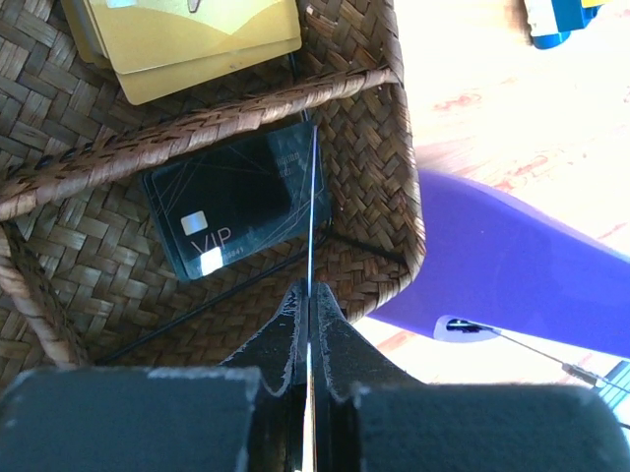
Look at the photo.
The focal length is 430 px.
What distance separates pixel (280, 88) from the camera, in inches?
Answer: about 8.2 in
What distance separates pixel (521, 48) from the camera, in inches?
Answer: about 13.6 in
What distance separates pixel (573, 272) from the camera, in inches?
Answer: about 8.0 in
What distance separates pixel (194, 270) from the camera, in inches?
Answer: about 7.9 in
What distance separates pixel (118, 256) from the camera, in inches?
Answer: about 7.8 in
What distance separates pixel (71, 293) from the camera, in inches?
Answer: about 7.5 in
